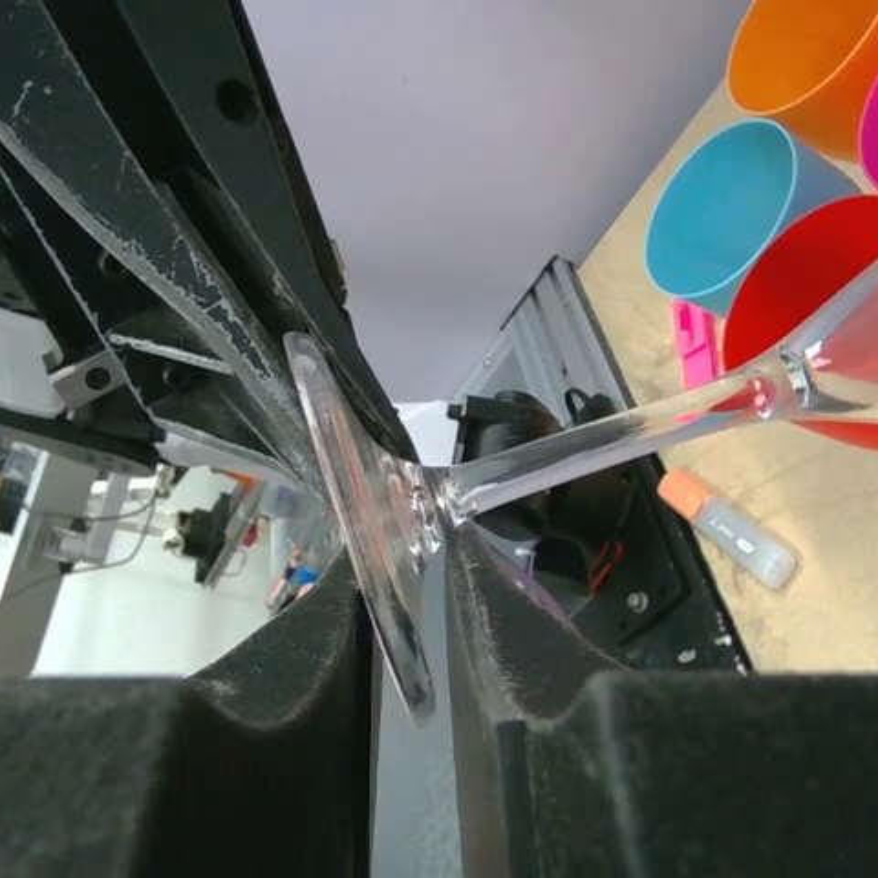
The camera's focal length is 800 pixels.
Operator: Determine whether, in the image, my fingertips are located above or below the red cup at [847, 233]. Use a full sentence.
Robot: In the image, the fingertips are below the red cup at [847, 233].
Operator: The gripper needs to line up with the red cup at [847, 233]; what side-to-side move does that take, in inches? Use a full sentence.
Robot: The sideways correction needed to align the end effector with the red cup at [847, 233] is 6.2 inches right.
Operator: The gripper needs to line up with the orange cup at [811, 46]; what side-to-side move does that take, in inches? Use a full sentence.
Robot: The sideways correction needed to align the end effector with the orange cup at [811, 46] is 7.2 inches right.
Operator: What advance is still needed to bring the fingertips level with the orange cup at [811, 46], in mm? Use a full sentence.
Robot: Along the tool axis, the orange cup at [811, 46] sits beyond the tool tip by 294 millimeters.
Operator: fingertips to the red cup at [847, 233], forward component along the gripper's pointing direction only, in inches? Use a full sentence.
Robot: In the pointing direction, the distance still to close between the jaws and the red cup at [847, 233] is 6.5 inches.
